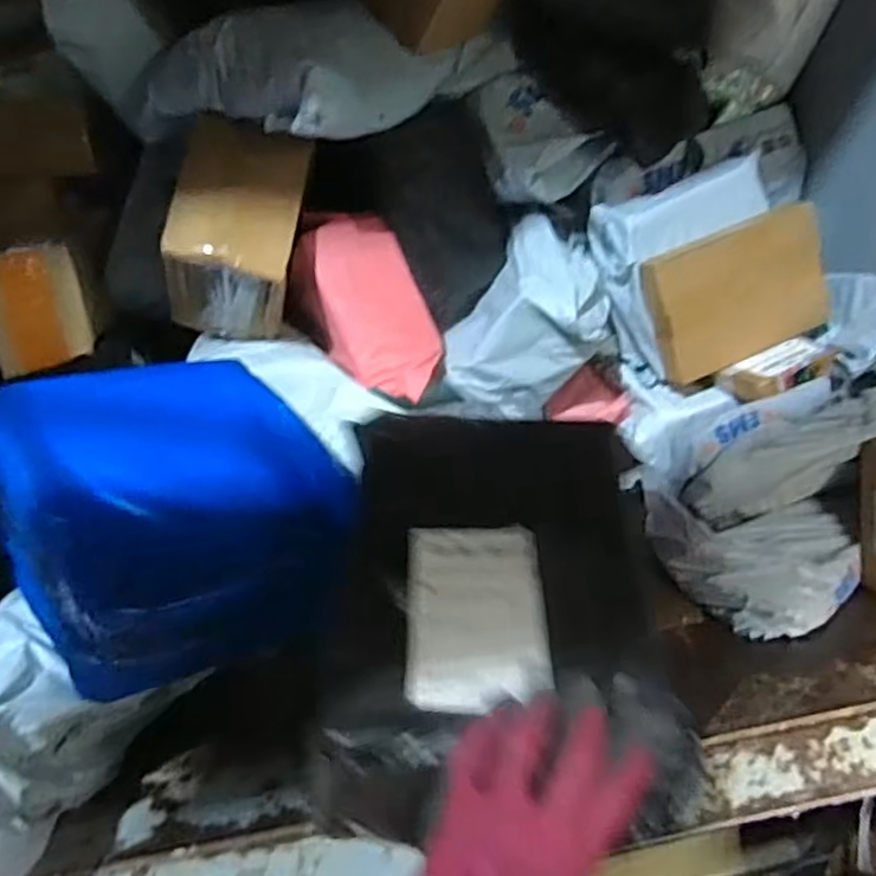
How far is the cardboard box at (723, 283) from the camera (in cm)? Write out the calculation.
Edges: (654, 329), (821, 261)
True span ≈ 19.9 cm
Span in pixels = √((821 - 654)² + (329 - 261)²) = 180 px
Focal length ≈ 750 px
Depth = focal length · true span / span in pixels = 750 · 19.9 / 180 = 82.9 cm
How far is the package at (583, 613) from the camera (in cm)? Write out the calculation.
Edges: (418, 416), (418, 847)
True span ≈ 27.5 cm
Span in pixels = 847 - 416 = 431 px
Depth = focal length · true span / span in pixels = 750 · 27.5 / 431 = 47.9 cm
